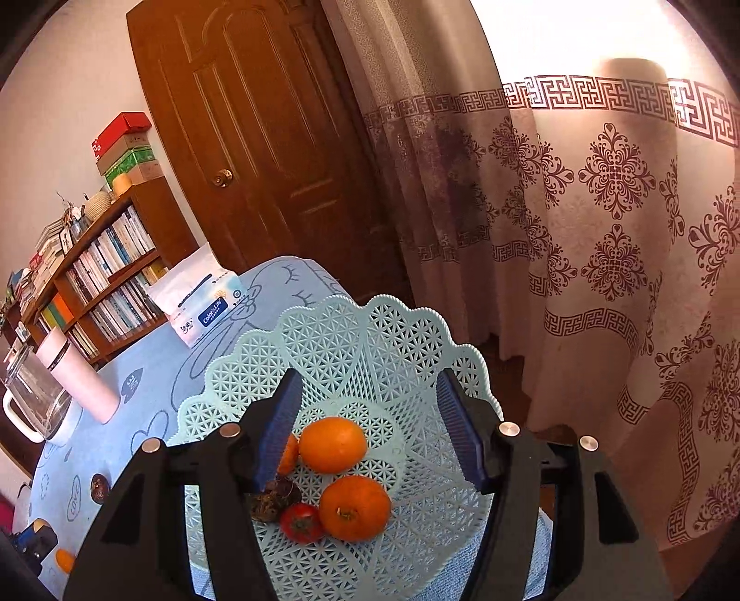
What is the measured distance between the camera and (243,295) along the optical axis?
0.396 m

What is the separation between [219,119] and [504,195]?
1.023 metres

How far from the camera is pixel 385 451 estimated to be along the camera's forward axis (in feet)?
0.538

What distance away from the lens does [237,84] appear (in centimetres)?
74.9

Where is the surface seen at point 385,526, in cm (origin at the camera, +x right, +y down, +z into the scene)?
(0.9, 11.5, 11.3)

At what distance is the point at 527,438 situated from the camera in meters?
0.066

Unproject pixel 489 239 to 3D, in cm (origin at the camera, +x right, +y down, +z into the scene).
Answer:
(34.0, -17.8, 73.1)

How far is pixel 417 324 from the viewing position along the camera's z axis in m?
0.181

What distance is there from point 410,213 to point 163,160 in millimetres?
1032

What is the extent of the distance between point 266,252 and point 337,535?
1.151 metres

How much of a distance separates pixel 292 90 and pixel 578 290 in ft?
3.534

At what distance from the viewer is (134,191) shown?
26.74 inches

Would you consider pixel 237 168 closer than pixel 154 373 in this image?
No

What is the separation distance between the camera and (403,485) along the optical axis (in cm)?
14.2

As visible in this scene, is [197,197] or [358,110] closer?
[358,110]

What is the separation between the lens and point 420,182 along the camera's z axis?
66.7cm

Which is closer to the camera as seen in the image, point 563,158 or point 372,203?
point 563,158

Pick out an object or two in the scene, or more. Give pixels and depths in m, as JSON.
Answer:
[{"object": "small red fruit", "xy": [302, 523], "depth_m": 0.116}, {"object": "dark fruit", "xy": [273, 502], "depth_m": 0.127}]
